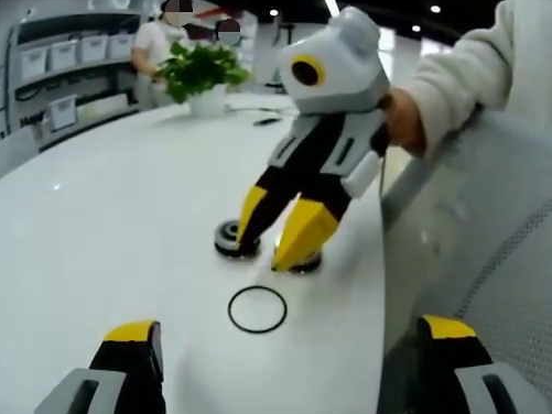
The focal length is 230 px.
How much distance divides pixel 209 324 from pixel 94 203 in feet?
0.910

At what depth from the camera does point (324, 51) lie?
130mm

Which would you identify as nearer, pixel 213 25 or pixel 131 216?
pixel 131 216

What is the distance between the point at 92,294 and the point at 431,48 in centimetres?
547.8

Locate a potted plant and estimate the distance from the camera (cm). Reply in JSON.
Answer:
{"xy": [196, 67], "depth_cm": 67.9}

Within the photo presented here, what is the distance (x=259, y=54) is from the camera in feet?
12.309

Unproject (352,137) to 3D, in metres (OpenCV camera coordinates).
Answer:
(0.053, -0.049, 0.153)

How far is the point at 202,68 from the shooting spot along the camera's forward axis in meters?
0.685

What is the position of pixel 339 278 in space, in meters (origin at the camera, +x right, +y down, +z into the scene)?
(0.056, 0.063, 0.195)

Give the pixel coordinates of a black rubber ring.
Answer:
(257,309)

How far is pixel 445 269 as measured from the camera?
189 mm

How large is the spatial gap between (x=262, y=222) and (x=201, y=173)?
0.758 feet

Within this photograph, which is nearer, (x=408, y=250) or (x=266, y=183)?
(x=266, y=183)

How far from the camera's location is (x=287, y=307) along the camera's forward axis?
0.166 metres

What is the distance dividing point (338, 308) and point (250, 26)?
4.749m

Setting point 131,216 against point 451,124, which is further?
point 131,216

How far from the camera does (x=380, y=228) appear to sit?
0.852 feet

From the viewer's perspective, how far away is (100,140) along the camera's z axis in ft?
1.976

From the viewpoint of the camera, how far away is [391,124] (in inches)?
7.16
